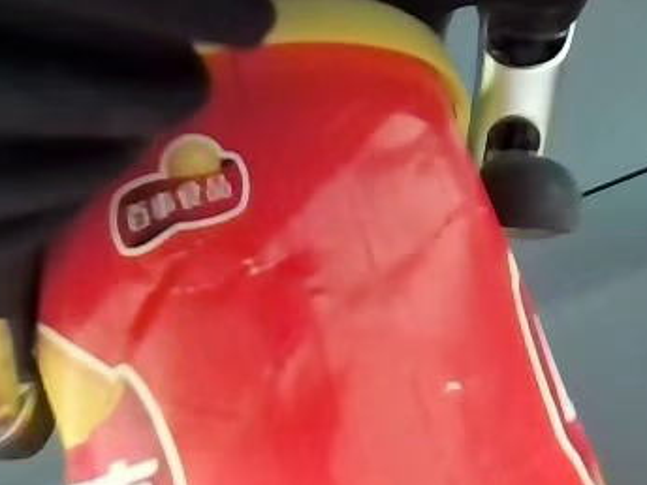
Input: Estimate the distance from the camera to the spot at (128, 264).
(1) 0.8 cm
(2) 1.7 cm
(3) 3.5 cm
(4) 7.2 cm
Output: (4) 7.2 cm
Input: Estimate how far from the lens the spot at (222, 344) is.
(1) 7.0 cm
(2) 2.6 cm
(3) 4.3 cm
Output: (1) 7.0 cm
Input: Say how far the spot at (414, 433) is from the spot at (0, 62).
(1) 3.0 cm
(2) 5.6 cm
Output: (2) 5.6 cm
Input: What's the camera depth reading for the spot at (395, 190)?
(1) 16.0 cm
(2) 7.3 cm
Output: (2) 7.3 cm
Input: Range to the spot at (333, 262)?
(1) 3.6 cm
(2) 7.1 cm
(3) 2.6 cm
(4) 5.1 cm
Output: (2) 7.1 cm
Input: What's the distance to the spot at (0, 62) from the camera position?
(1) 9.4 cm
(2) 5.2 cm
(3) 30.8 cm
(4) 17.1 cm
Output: (2) 5.2 cm
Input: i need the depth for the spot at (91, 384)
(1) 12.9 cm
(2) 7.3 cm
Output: (2) 7.3 cm
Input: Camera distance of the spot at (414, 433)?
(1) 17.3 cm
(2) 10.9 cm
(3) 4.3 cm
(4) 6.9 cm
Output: (4) 6.9 cm
